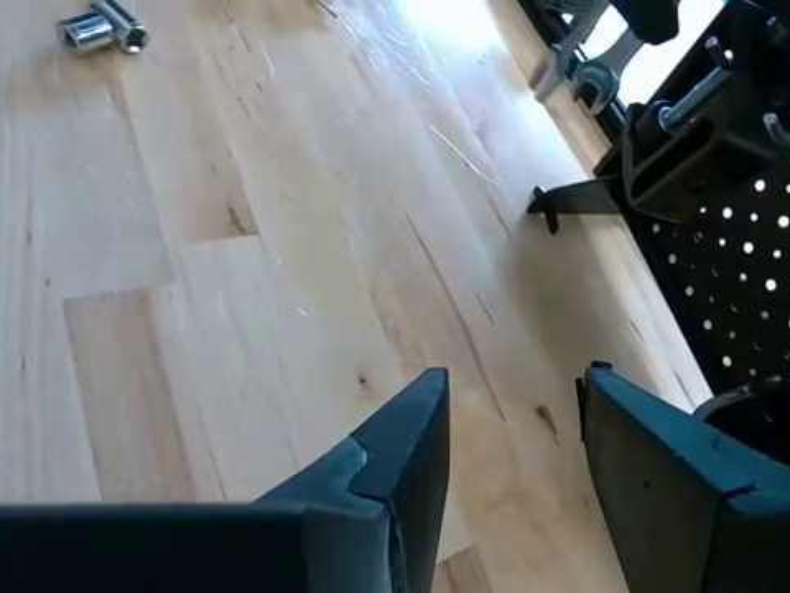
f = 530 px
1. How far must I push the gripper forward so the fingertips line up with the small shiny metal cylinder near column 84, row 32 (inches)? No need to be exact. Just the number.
8
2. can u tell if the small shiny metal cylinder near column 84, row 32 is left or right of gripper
left
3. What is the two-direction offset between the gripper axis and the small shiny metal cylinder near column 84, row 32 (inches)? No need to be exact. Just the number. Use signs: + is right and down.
-8, -4
